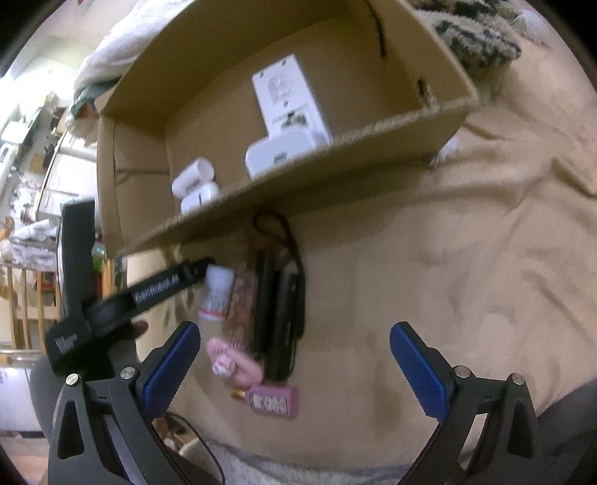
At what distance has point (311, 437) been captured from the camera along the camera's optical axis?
151 mm

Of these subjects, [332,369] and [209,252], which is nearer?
[332,369]

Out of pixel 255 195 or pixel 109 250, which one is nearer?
pixel 255 195

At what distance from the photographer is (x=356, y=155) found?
9.6cm

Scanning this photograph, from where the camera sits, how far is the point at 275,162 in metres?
0.12

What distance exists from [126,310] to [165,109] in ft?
0.82

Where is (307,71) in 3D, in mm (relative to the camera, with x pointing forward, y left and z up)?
(153, -9, 166)

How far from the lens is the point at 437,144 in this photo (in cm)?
10.4

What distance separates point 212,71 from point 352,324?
28.5cm

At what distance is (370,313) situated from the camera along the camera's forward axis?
14.5cm

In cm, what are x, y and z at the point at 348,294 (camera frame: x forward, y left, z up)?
(15.3, -3.5, -2.4)

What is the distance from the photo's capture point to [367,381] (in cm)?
13.9

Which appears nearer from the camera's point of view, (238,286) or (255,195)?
(255,195)

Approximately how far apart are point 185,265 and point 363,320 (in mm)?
130

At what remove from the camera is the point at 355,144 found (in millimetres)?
76

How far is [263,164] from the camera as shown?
122 millimetres

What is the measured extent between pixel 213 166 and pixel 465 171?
0.741 feet
